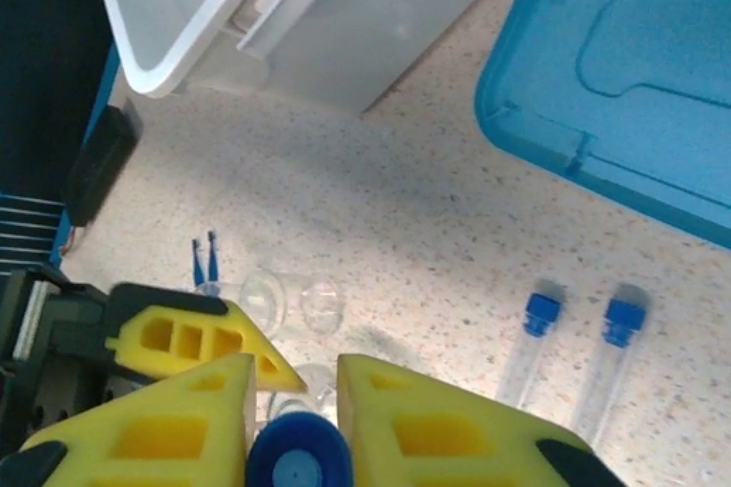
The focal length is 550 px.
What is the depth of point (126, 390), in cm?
20.7
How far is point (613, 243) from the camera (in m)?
0.274
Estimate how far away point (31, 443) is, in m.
0.063
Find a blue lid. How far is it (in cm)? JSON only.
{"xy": [608, 85], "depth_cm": 28.4}
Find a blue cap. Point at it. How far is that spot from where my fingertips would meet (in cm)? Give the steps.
Where the fingertips would meet: at (298, 381), depth ≈ 9.3 cm
Blue cap: at (544, 311), depth ≈ 28.1 cm
Ahead = object depth − fingertip depth = 28.1 − 9.3 = 18.8 cm
Right of the fingertips ≈ 12.9 cm
Down from the fingertips ≈ 3.4 cm
Distance = √(ahead² + right² + down²) = √(18.8² + 12.9² + 3.4²) = 23.1 cm
